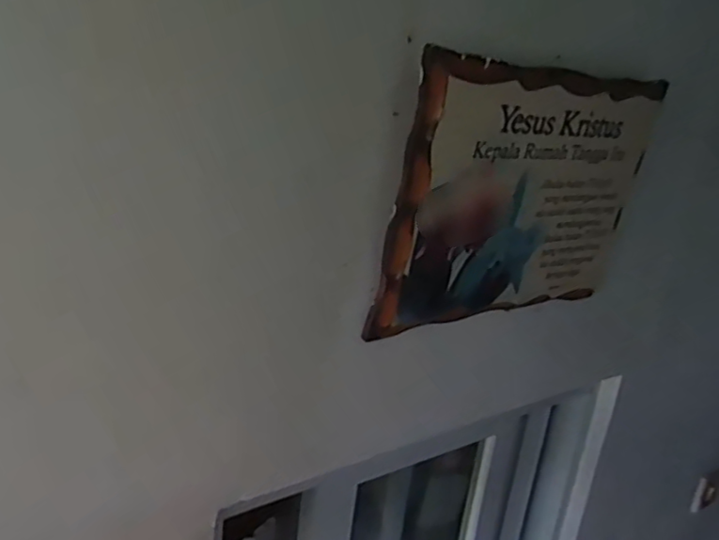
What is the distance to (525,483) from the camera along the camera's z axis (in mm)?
1015

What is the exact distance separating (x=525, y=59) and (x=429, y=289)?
278 mm

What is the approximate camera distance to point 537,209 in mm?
620

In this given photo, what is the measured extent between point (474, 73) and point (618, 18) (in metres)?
0.119

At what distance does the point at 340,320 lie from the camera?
21.86 inches

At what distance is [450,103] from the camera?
48.5 centimetres

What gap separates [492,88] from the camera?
0.517m

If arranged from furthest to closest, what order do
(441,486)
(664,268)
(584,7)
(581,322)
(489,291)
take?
1. (581,322)
2. (664,268)
3. (441,486)
4. (489,291)
5. (584,7)

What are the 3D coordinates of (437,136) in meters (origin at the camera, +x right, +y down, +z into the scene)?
(0.059, -0.101, 0.493)

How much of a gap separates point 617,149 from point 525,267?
15.6 cm

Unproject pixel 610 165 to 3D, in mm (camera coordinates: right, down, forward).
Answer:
(263, -110, 678)

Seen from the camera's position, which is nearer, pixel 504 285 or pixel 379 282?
pixel 379 282

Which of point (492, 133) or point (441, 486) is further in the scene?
point (441, 486)

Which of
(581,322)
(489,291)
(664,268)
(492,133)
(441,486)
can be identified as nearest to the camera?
(492,133)

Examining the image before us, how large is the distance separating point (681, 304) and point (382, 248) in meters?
0.829

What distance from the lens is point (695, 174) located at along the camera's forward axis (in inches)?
27.12

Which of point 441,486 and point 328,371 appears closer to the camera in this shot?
point 328,371

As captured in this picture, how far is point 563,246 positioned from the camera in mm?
684

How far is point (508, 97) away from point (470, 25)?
0.251 m

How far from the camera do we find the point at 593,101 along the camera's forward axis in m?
0.584

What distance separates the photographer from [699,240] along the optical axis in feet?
2.971

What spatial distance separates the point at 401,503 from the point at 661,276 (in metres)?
0.543

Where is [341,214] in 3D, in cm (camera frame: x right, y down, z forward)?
(-1.4, -4.5, 51.8)
